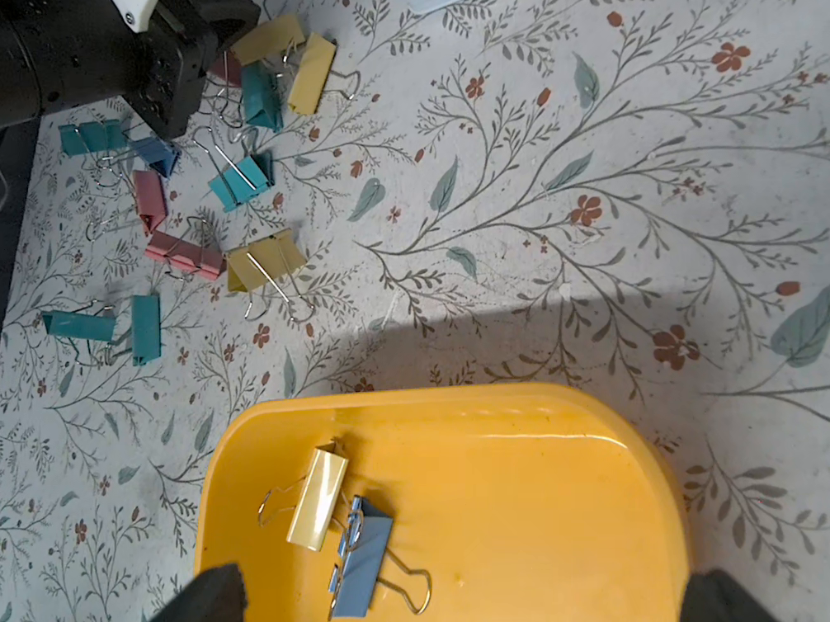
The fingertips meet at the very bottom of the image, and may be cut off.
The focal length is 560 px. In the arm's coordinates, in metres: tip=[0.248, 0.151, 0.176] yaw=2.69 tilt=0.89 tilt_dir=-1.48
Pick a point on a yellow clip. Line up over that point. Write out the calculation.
Yellow clip: at (318, 56)
Going straight down, the gripper lands at: (685, 510)
Gap right in the image ~ -0.226 m
Gap up in the image ~ 0.280 m
Image right, in the arm's axes = (cos(yaw), sin(yaw)) = (cos(2.69), sin(2.69)) = (-0.900, 0.436)
Image up, in the arm's axes = (-sin(yaw), cos(yaw)) = (-0.436, -0.900)
Move = gap right * image right + gap up * image up = -0.226 * (-0.900, 0.436) + 0.280 * (-0.436, -0.900) = (0.081, -0.351) m
Goal = tip + move = (0.248, 0.151) + (0.081, -0.351) = (0.329, -0.200) m
Length of the move = sqrt(0.081**2 + (-0.351)**2) = 0.360 m
Already lined up (within 0.02 m)? 0.360 >= 0.02, so no
